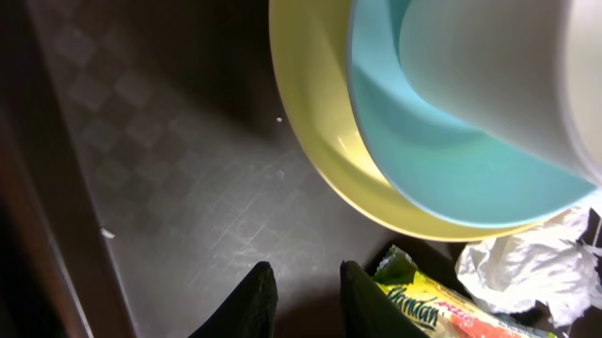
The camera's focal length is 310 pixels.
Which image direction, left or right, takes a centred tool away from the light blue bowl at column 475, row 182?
Left.
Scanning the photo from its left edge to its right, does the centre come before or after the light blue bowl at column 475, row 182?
Before.
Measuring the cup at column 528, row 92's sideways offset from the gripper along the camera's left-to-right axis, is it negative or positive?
Positive.
